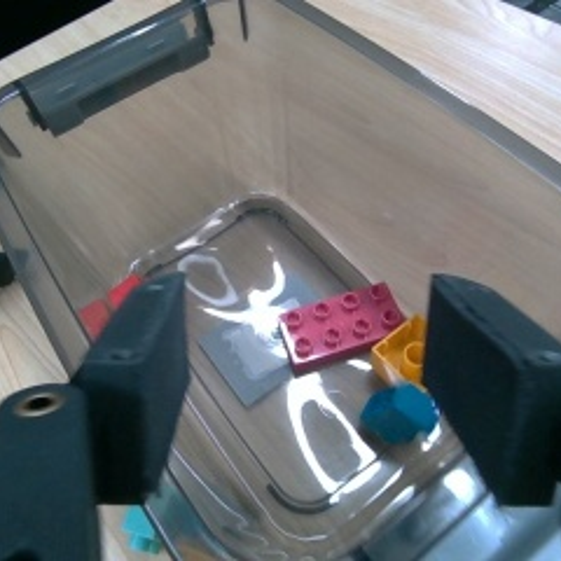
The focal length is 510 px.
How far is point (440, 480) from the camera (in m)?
0.120
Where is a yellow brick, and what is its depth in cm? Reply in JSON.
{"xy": [403, 349], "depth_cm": 25.2}
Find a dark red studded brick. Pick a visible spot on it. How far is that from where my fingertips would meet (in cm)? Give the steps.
Where the fingertips would meet: pixel (305, 309), depth ≈ 11.2 cm
Dark red studded brick: pixel (342, 326), depth ≈ 26.8 cm
Forward = object depth - fingertip depth = 26.8 - 11.2 = 15.6 cm
Right of the fingertips ≈ 3.2 cm
Down from the fingertips ≈ 1.8 cm
Total distance = sqrt(forward^2 + right^2 + down^2) = sqrt(15.6^2 + 3.2^2 + 1.8^2) = 16.0 cm
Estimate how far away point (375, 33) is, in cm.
42.9
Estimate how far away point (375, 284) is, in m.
0.278
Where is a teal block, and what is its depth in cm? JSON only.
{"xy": [398, 412], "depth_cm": 22.8}
